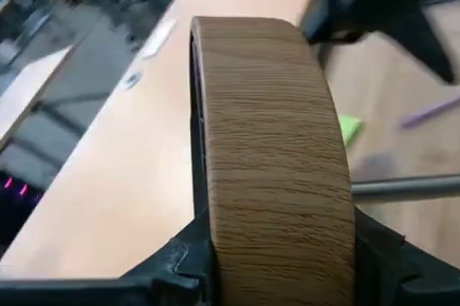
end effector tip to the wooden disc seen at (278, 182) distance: 34 mm
